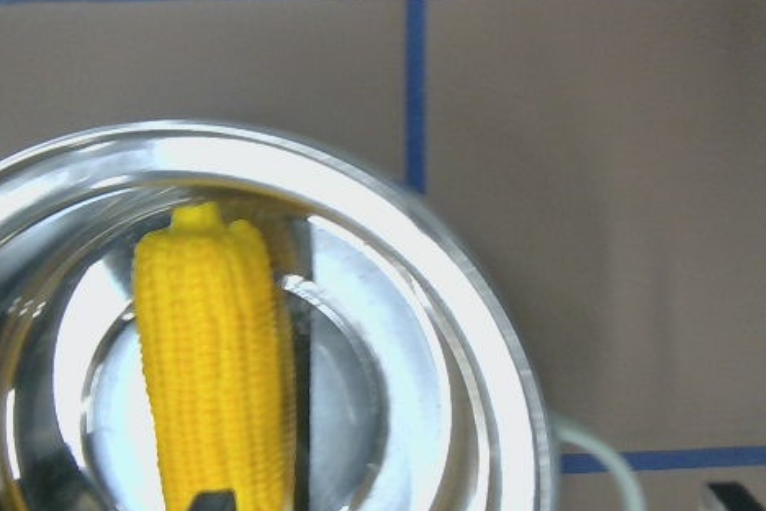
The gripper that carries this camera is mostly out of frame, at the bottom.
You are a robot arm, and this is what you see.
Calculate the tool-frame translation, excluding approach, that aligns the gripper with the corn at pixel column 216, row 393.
Move 8.8 centimeters to the left and 2.0 centimeters down.
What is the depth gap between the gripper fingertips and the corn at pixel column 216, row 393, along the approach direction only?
13.4 centimeters or so.
